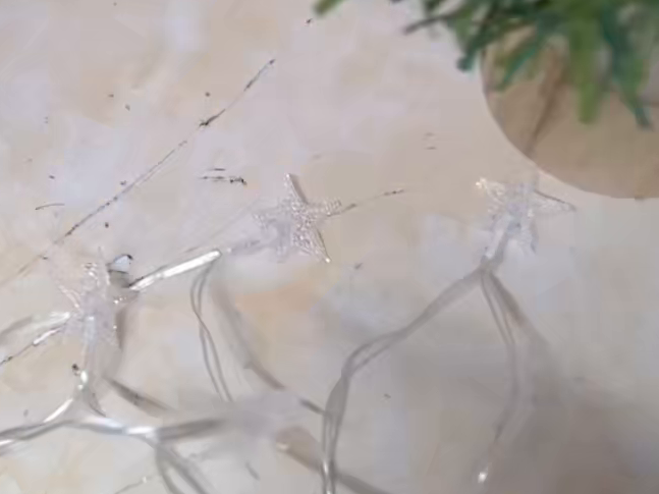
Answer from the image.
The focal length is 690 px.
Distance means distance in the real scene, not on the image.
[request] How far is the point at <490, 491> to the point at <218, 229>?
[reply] ~116 millimetres
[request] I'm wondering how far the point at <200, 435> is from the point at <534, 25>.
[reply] ~153 millimetres
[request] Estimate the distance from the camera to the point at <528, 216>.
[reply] ~235 millimetres
